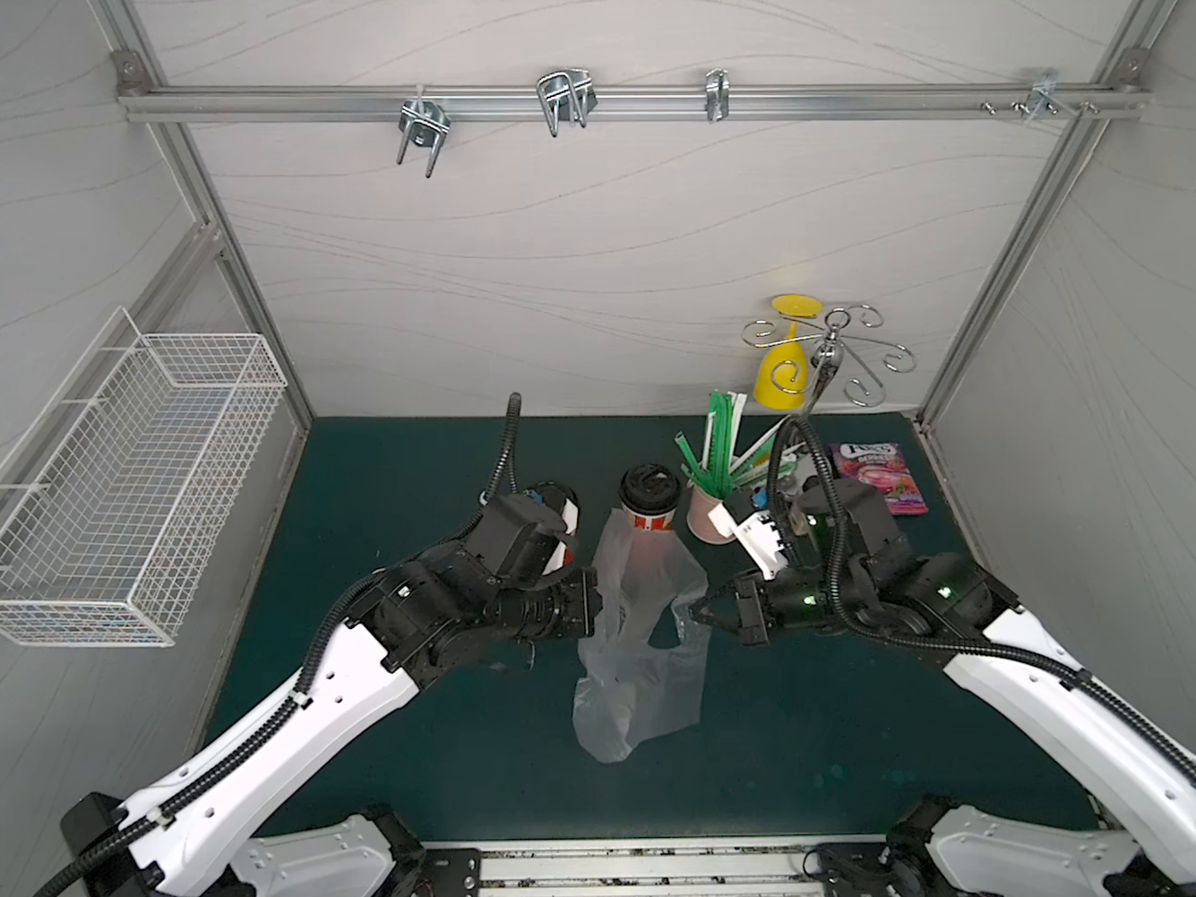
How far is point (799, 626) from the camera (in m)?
0.605
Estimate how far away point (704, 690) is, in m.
0.646
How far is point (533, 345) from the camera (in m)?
1.162
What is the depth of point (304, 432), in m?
1.253
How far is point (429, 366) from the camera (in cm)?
119.6
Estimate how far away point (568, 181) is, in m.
0.927
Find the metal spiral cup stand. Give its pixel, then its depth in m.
(833, 346), 0.925 m
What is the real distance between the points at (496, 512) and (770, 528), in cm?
28.1
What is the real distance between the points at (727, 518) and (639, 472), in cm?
28.1
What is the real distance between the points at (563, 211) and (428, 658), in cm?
71.5
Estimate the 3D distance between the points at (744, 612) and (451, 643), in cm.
27.6
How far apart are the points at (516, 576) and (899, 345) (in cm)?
70.1
